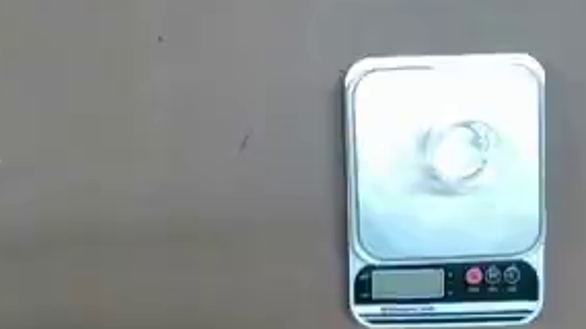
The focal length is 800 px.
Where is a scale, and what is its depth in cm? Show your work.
Position in the image: (447, 200)
Opposite edges: (443, 56), (447, 326)
Size in pixels = sqrt((447 - 443)**2 + (326 - 56)**2) = 270 px
Actual size ~ 20.1 cm
Depth = focal length * actual size / size in pixels = 800 * 20.1 / 270 = 59.6 cm
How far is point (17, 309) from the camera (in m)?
0.63
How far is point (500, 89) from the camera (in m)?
0.57
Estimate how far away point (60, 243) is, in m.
0.62
